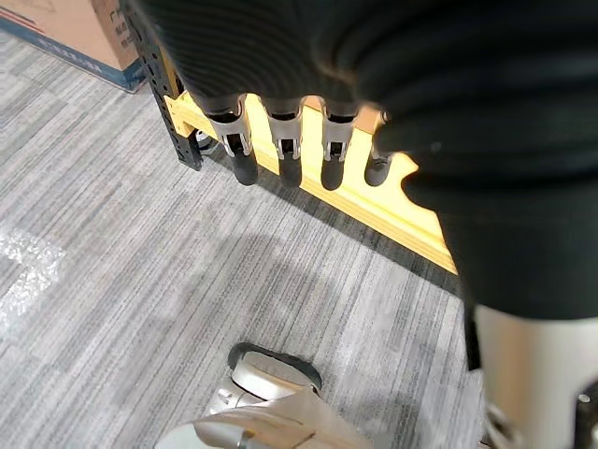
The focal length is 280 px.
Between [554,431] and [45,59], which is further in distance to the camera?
[45,59]

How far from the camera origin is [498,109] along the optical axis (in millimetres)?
49

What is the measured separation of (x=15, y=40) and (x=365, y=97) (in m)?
0.966

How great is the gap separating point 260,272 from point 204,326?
5.57 inches

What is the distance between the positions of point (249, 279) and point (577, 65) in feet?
1.815

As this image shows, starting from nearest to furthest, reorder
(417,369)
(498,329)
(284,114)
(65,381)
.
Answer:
1. (498,329)
2. (284,114)
3. (65,381)
4. (417,369)

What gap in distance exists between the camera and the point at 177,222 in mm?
570

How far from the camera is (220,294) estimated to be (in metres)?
0.542

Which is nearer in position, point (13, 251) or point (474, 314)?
point (474, 314)

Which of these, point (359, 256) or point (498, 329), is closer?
point (498, 329)

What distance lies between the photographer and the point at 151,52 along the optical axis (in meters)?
0.407

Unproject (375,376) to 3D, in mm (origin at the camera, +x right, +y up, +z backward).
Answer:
(128, -281, -554)

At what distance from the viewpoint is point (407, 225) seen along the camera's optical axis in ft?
1.474

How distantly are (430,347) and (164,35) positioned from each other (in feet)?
2.194

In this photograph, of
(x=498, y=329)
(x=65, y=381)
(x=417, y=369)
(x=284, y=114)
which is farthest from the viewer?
(x=417, y=369)

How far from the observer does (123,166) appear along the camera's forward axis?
58.6 cm

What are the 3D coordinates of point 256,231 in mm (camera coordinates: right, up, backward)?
(-112, 3, -592)

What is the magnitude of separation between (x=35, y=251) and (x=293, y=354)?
20.07 inches

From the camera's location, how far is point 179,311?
522 millimetres

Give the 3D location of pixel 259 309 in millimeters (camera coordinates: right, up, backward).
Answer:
(-98, -148, -547)

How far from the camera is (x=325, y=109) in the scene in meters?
0.109

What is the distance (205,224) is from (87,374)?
0.317 m

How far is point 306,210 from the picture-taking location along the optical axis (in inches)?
24.70
